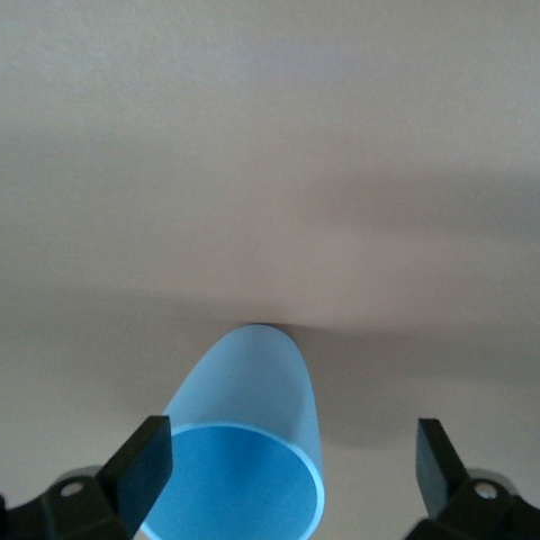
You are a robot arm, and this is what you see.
Q1. is the greyer blue cup near (248, 480) left of the jaws
(yes/no)
A1. Yes

Q2. How much does the wrist need to advance for the fingertips to be even with the greyer blue cup near (248, 480)?
A2. 5 centimeters

